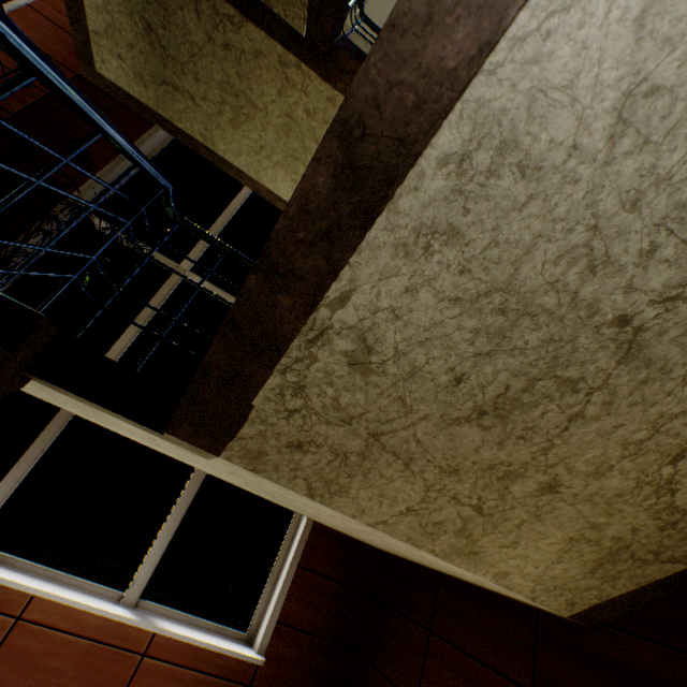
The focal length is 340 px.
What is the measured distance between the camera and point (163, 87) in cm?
405

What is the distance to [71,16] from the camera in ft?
12.3

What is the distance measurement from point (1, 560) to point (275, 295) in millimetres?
3681

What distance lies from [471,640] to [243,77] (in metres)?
5.59

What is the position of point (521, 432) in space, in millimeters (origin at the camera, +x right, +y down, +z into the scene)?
(683, 341, 1321)

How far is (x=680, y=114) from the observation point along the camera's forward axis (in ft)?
2.61

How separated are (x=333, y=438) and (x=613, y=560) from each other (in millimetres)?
1589

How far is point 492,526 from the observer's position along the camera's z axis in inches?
64.4

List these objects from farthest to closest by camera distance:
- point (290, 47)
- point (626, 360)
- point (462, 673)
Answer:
point (290, 47) → point (462, 673) → point (626, 360)

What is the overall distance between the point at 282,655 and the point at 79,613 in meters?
1.84

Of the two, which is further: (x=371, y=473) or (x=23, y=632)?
(x=23, y=632)

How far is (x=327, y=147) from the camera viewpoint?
874 mm

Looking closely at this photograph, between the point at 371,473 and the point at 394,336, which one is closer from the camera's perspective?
the point at 394,336

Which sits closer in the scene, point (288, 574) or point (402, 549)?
point (402, 549)

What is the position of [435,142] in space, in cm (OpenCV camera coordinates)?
(23, -50, 85)

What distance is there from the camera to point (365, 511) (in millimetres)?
1629

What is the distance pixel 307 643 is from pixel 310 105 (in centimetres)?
552

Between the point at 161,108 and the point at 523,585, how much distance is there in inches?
232

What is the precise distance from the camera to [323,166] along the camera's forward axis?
0.90 meters

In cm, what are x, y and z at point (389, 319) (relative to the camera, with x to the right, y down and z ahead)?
(15, -8, 111)

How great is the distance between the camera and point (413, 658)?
300cm

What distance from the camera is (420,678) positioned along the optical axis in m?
2.85

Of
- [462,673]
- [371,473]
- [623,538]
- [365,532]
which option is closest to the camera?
[371,473]
